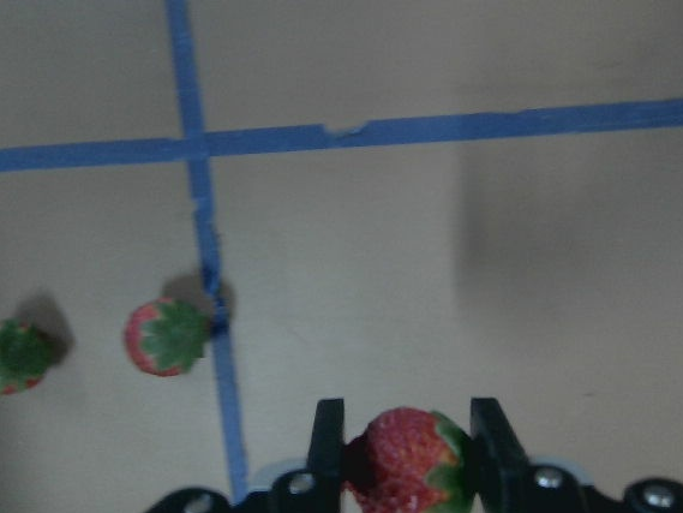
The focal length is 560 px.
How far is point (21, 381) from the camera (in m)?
0.230
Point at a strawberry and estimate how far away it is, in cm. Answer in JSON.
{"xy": [167, 332], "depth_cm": 21.1}
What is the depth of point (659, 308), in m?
0.212
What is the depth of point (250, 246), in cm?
23.0
